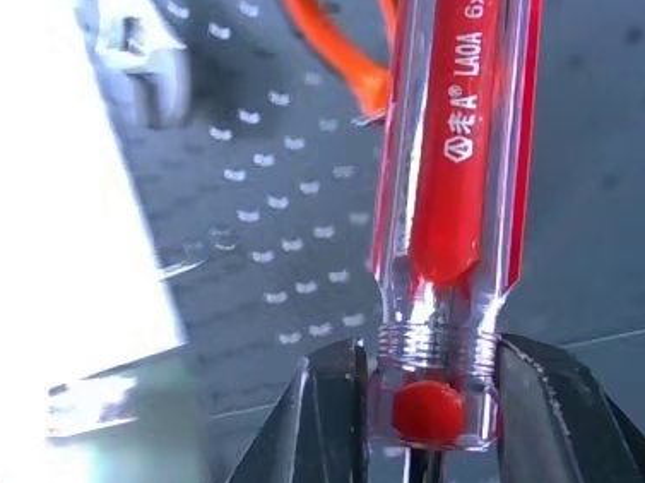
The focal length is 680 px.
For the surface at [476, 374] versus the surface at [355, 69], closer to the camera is the surface at [476, 374].
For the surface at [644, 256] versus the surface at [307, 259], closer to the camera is the surface at [644, 256].
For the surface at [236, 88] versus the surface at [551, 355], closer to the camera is the surface at [551, 355].
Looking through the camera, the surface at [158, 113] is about 16.9 inches away.
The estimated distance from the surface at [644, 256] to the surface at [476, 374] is 7.8 inches.
